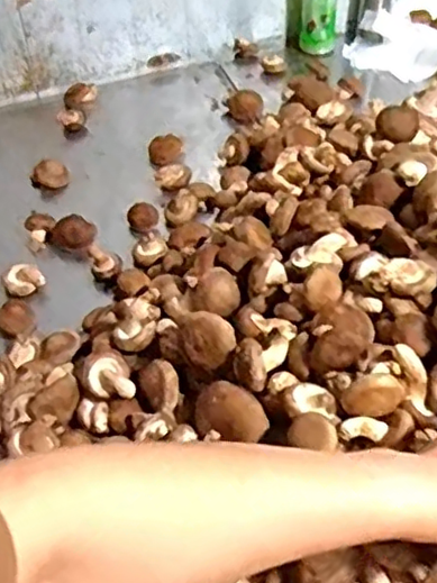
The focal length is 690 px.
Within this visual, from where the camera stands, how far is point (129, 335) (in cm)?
71.7

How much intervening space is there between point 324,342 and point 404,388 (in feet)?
0.244

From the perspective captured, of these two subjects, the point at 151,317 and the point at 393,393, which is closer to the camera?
the point at 393,393

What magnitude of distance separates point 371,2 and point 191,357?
795 millimetres

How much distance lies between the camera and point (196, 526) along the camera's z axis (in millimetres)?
382

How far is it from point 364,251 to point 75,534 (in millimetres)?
487

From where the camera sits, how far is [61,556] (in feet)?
1.125

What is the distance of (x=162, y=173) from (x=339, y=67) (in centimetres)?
43.1

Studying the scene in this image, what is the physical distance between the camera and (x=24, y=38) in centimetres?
105.8

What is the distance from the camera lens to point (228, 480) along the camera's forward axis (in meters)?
0.399

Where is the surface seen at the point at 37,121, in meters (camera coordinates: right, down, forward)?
(-0.299, -0.280, 1.089)

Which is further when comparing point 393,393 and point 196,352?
point 196,352

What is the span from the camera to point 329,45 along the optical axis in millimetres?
1196

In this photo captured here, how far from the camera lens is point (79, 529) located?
34.9 cm

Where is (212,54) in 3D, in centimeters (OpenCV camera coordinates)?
(-1.0, -42.7, 120.3)

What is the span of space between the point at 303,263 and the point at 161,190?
343 millimetres

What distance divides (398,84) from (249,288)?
590 mm

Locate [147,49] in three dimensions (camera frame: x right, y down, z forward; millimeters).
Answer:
(-122, -421, 1152)

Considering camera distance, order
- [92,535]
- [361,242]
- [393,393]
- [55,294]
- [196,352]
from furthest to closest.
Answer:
[55,294]
[361,242]
[196,352]
[393,393]
[92,535]

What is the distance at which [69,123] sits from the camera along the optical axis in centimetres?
106.5

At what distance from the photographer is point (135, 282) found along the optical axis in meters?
0.840

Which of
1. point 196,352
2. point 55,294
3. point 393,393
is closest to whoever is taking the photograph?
point 393,393

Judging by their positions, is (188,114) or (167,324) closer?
(167,324)
